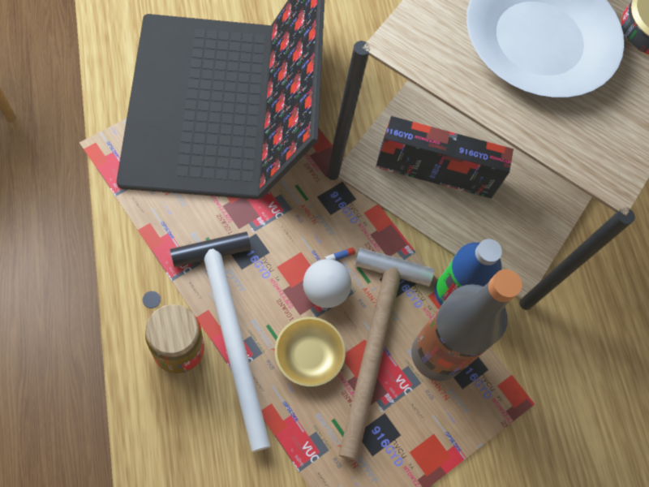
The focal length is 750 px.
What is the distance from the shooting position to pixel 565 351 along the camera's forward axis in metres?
1.06

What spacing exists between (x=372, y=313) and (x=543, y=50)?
16.41 inches

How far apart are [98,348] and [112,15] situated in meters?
1.00

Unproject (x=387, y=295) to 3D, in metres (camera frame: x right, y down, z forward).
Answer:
(0.087, 0.072, 1.037)

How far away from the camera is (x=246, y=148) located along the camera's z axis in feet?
3.67

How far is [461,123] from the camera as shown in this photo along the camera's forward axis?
3.869 ft

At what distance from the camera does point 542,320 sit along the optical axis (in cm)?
107.5

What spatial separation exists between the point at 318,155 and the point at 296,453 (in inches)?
17.39

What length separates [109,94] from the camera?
3.762 feet

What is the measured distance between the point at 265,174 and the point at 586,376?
53.8 cm

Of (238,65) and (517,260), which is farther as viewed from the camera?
(238,65)

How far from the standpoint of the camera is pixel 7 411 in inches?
73.04

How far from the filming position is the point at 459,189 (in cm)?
113.1

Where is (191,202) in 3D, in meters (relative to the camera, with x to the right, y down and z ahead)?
(-0.195, -0.060, 1.089)

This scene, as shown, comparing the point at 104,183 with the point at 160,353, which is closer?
the point at 160,353

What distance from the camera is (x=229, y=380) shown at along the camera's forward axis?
3.280ft

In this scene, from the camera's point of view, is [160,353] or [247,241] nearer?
[160,353]
